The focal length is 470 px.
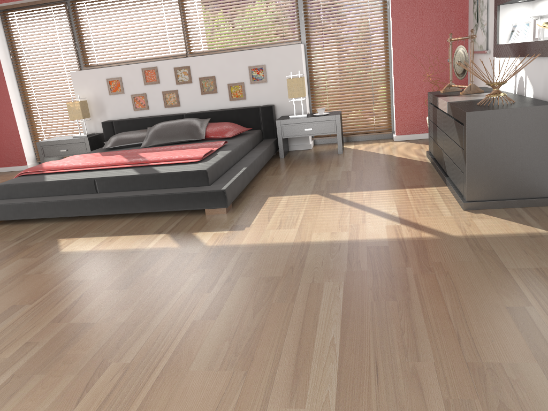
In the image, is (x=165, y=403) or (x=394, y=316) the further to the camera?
(x=394, y=316)

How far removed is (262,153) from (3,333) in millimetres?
3031

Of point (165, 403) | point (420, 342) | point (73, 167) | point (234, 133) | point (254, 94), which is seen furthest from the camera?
point (254, 94)

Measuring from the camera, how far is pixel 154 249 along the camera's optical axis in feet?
9.51

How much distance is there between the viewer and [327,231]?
9.42 ft

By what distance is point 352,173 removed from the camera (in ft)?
13.9

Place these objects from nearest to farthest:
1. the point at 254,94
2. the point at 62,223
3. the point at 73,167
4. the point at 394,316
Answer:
the point at 394,316
the point at 62,223
the point at 73,167
the point at 254,94

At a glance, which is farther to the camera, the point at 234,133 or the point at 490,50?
the point at 234,133

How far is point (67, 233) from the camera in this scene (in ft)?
11.2

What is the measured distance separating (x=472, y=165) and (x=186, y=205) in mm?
1951

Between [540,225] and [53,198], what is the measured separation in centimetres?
338

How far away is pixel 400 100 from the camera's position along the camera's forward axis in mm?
5434

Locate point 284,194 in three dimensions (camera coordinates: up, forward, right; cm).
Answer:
(9, 381, 8)

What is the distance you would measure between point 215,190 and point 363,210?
1.05m

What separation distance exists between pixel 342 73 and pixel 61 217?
3.50 metres

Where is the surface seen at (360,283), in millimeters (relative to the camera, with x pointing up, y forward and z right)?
(-355, 2165, 397)

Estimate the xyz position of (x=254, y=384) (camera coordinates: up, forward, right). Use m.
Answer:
(-0.59, 1.55, -0.06)

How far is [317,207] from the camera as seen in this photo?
3373 millimetres

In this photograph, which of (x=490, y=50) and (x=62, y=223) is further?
(x=490, y=50)

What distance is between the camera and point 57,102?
6.35 meters

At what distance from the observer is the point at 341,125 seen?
528 cm

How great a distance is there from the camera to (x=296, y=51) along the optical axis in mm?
5369

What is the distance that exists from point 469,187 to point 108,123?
4418 mm
